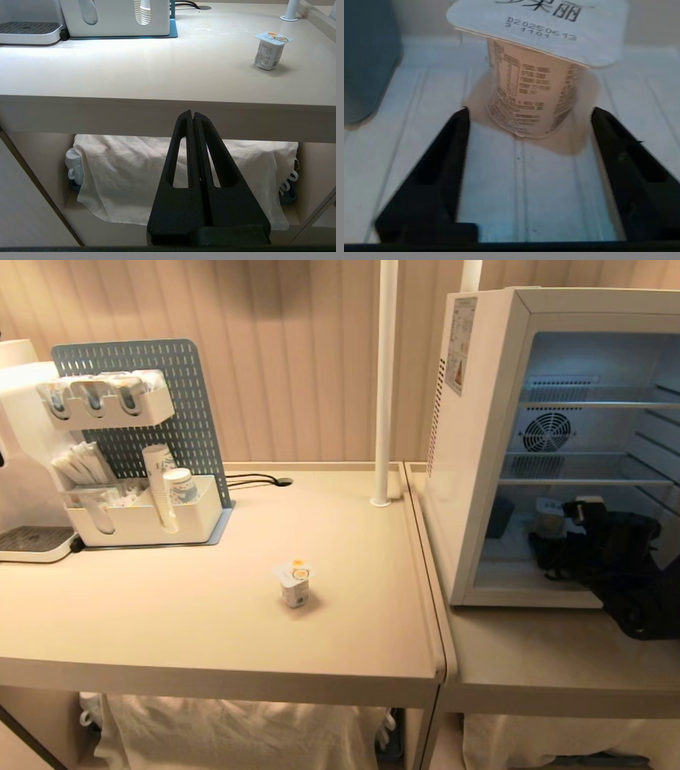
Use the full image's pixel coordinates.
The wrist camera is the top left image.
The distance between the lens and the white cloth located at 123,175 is 0.764 meters.
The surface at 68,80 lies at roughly 0.471 meters from the camera.
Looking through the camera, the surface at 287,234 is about 0.782 meters away.
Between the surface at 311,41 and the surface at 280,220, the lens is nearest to the surface at 311,41.
